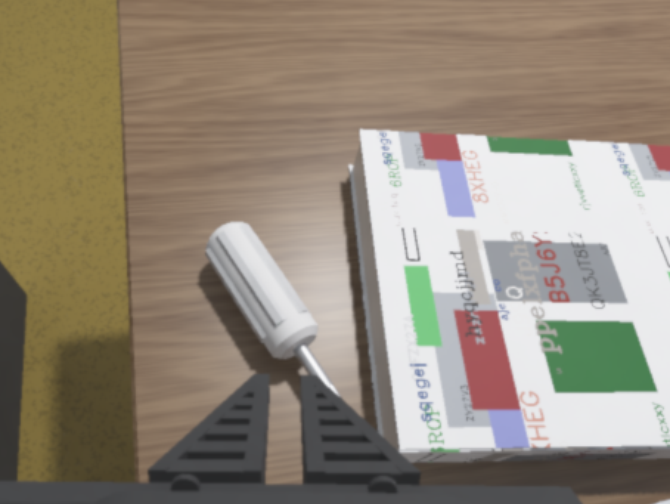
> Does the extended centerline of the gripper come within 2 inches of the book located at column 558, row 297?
Nope
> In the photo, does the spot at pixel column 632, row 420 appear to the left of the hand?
Nope
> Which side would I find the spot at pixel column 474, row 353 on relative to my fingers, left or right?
right
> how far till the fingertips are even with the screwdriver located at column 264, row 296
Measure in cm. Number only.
8.0
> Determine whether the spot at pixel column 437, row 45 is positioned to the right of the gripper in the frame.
Yep
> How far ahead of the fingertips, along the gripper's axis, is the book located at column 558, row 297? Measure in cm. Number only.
9.2
